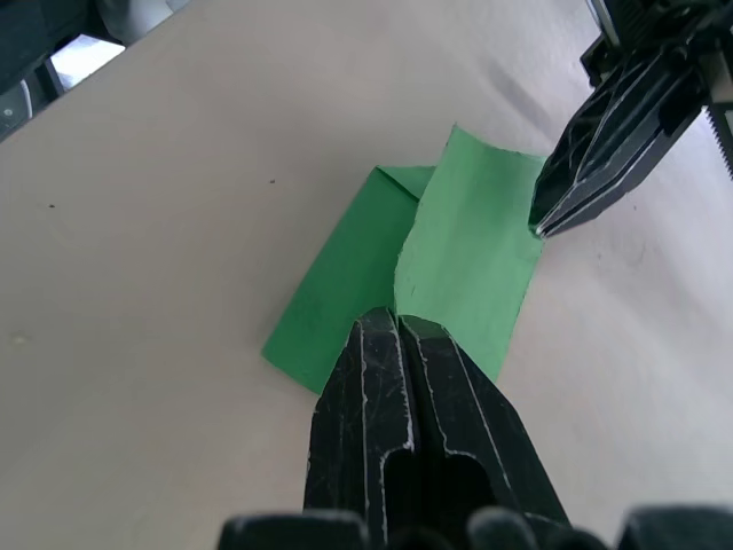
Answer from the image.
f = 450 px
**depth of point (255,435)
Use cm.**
Approximately 10.3 centimeters.

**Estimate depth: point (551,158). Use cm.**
I'd say 15.5 centimeters.

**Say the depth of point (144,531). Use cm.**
Roughly 8.8 centimeters.

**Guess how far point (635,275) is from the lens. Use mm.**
It's 202 millimeters away.

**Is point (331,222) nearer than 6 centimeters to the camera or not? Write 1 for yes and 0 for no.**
0

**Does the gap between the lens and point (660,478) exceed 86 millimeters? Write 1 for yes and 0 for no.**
1

